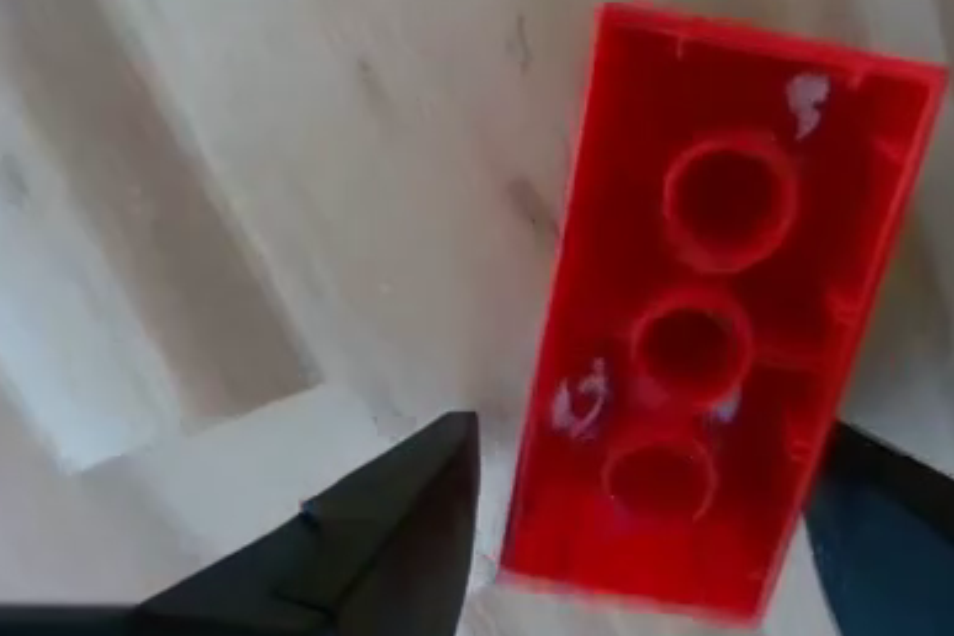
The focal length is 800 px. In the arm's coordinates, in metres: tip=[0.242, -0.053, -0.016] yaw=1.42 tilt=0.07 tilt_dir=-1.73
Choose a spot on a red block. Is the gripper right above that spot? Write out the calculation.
Red block: at (723, 420)
Spot straight below the gripper: (654, 454)
Gap right in the image ≈ 0.007 m
Gap up in the image ≈ 0.015 m
Image right, in the arm's axes = (cos(yaw), sin(yaw)) = (cos(1.42), sin(1.42)) = (0.150, 0.989)
Image up, in the arm's axes = (-sin(yaw), cos(yaw)) = (-0.989, 0.150)
Move = gap right × image right + gap up × image up = 0.007 × (0.150, 0.989) + 0.015 × (-0.989, 0.150) = (-0.014, 0.009) m
Goal = tip + move = (0.242, -0.053) + (-0.014, 0.009) = (0.228, -0.044) m
Length of the move = √((-0.014)² + 0.009²) = 0.017 m
Lined up (within 0.02 m)? 0.017 < 0.02, so yes
